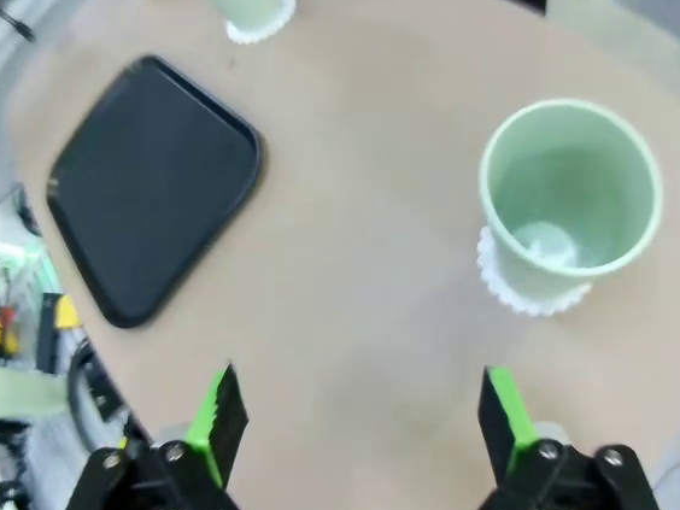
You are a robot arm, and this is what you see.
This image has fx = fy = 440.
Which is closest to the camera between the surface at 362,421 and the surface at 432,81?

the surface at 362,421

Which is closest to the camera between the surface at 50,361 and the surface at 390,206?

the surface at 390,206

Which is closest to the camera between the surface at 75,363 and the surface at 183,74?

the surface at 183,74

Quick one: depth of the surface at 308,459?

0.344 metres

